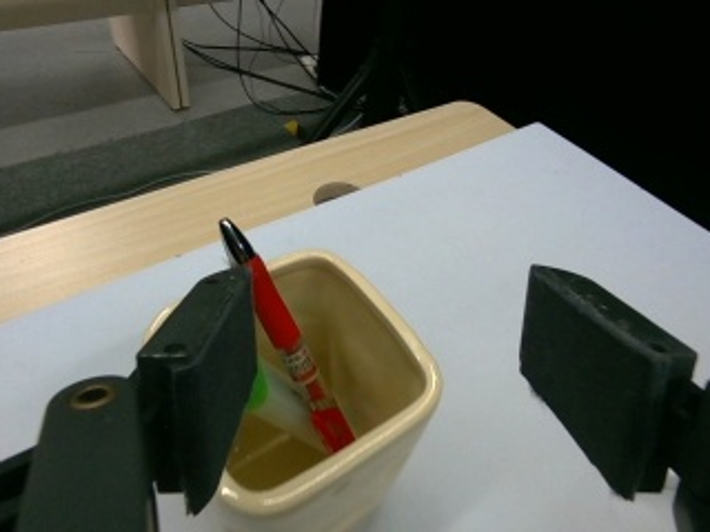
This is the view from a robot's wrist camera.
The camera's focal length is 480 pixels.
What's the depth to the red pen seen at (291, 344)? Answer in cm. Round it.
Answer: That's 19 centimetres.
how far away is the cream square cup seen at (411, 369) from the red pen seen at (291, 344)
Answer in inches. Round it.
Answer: Looks like 2 inches.
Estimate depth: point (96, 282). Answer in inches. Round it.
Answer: Approximately 13 inches.
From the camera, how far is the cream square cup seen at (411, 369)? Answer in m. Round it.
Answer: I'd say 0.17 metres.
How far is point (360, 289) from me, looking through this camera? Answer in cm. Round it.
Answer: About 19 centimetres from the camera.
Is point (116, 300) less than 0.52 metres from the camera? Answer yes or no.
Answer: yes
